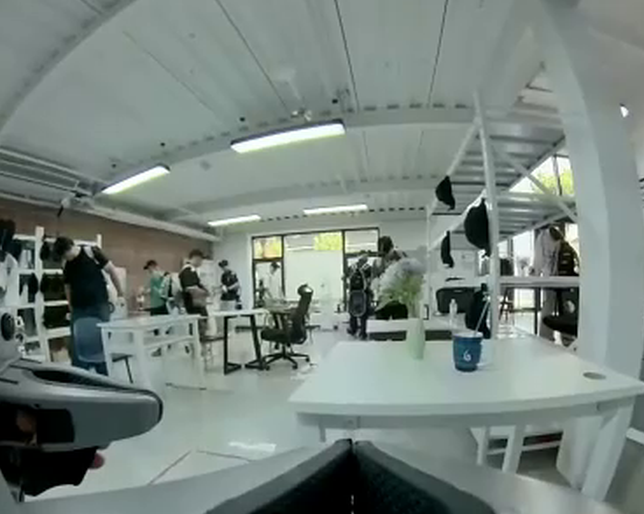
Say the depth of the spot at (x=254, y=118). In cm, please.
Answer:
It's roughly 309.8 centimetres from the lens.
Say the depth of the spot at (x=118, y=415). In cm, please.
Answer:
It's roughly 12.3 centimetres from the lens.
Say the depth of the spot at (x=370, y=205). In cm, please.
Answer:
It's roughly 505.7 centimetres from the lens.
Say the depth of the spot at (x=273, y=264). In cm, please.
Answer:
It's roughly 514.2 centimetres from the lens.
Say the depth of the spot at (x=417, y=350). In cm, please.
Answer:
It's roughly 73.4 centimetres from the lens.
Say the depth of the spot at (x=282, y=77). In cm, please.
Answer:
It's roughly 209.6 centimetres from the lens.
